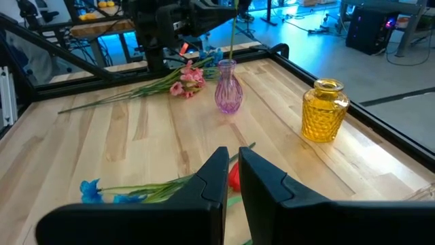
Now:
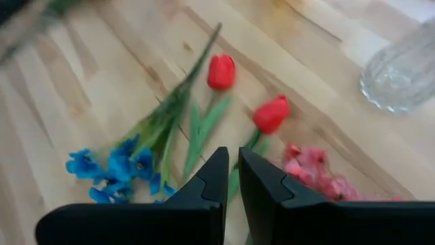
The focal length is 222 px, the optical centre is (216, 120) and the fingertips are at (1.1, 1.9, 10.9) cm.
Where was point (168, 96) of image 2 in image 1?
[187, 176]
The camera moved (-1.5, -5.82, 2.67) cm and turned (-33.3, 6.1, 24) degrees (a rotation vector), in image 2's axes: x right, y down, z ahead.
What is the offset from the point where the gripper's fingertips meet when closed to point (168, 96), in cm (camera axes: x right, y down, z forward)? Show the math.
Match in image 1: (187, 176)
Lens distortion: small
With the camera's turn undone = (187, 176) rotated by (33.3, -6.1, -24) degrees = (161, 59)
Shift in y = 59 - 96 = -37 px
Pixels from centre = 59 - 120 = -61 px
Depth = (focal length × move down - pixels from centre × move ahead) / shift = (222 × (-5.82) - (-61) × 2.67) / (-37) = (-1292.04 - (-162.87)) / (-37) = -1129.17 / (-37) = 30.5 cm
Right of the camera = (x - centre x) × depth / focal length = (168 - 216) × 30.5 / 222 = -6.6 cm
Down from the camera = (y - centre y) × depth / focal length = (96 - 120) × 30.5 / 222 = -3.3 cm
From the fingertips = (right, down, depth) - fingertips = (-6.6, -3.3, 30.5) - (1.1, 1.9, 10.9) = (-7.7, -5.2, 19.6) cm
Between the fingers? no
